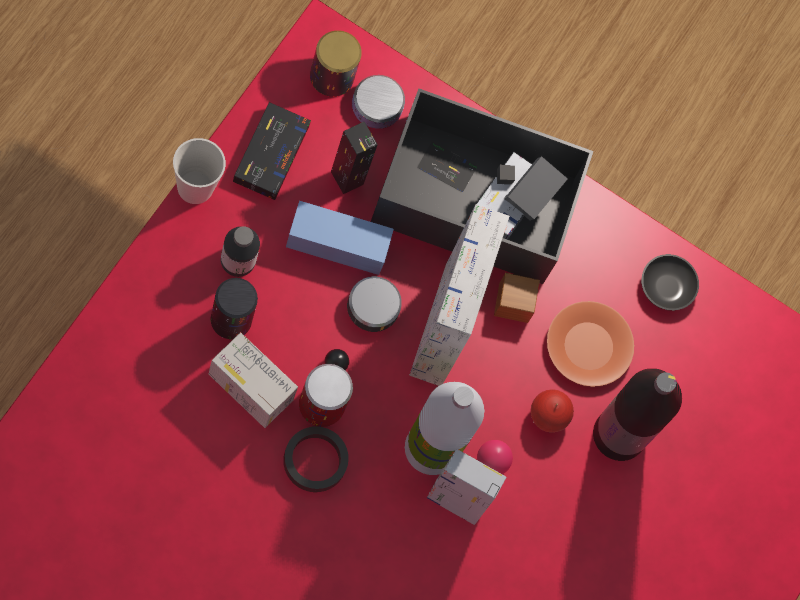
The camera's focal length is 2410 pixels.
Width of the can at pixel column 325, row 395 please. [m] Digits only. 0.07
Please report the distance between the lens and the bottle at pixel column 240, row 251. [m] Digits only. 3.78
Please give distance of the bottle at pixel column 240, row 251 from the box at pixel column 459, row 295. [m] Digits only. 0.39
